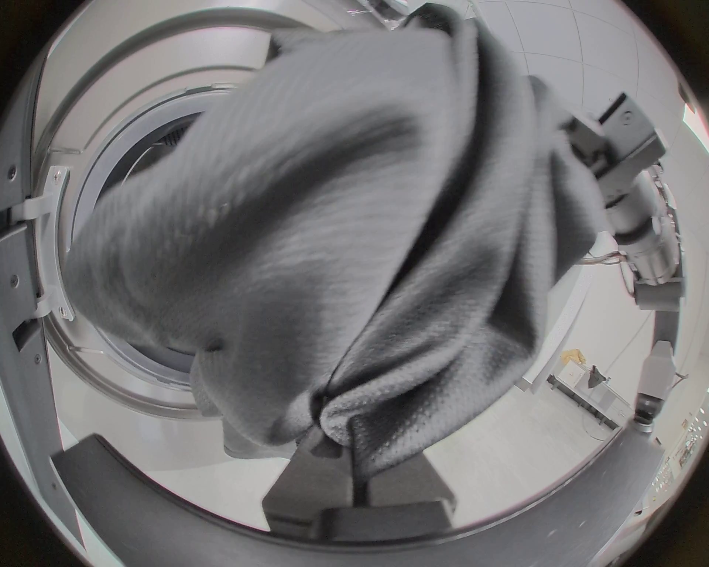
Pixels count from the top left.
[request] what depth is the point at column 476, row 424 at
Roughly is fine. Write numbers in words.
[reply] Six hundred eighty-eight millimetres
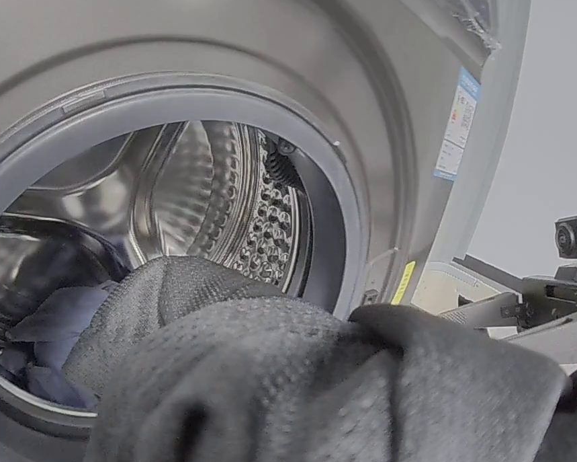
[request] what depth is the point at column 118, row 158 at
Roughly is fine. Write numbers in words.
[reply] Four hundred seven millimetres
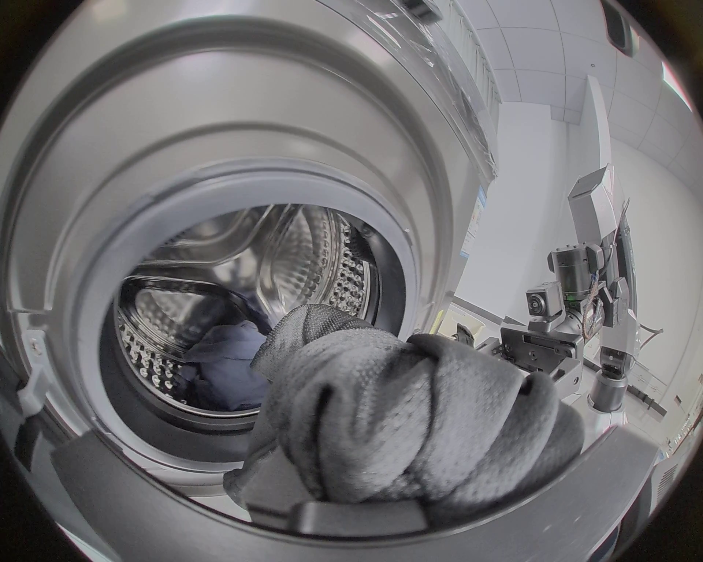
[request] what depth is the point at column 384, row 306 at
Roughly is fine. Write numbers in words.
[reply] Two hundred forty-eight millimetres
